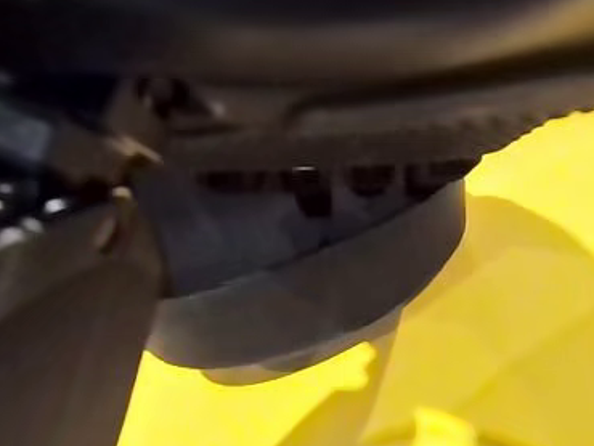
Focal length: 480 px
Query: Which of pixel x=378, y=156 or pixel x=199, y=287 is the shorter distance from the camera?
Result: Pixel x=378, y=156.
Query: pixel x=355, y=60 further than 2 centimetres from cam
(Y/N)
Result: Y.
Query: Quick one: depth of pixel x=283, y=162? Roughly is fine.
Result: 7 centimetres.
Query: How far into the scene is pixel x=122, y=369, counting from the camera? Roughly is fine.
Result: 7 centimetres.
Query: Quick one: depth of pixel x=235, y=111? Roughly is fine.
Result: 6 centimetres.
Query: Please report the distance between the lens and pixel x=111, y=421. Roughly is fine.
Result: 7 centimetres.
